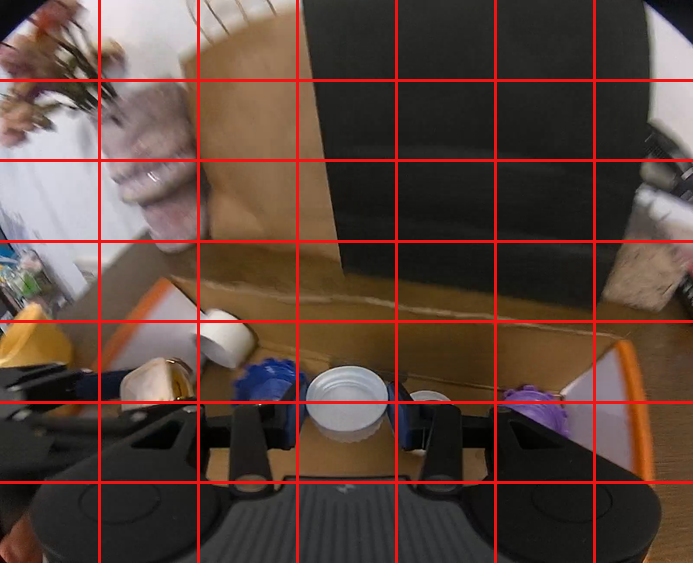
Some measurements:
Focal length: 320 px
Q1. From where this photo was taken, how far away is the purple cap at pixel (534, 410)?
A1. Roughly 16.9 cm.

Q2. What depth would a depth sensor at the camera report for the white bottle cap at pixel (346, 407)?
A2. Roughly 13.3 cm.

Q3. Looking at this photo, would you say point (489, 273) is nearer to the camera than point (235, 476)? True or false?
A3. False.

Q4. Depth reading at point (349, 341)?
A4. Roughly 21.9 cm.

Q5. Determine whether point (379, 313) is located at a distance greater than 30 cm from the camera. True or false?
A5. False.

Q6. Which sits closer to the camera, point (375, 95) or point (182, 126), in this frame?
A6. Point (375, 95).

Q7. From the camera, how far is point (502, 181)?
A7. Roughly 20.3 cm.

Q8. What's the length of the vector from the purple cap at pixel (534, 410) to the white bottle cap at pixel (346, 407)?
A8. Roughly 12.4 cm.

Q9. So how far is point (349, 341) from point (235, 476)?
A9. Roughly 16.4 cm.

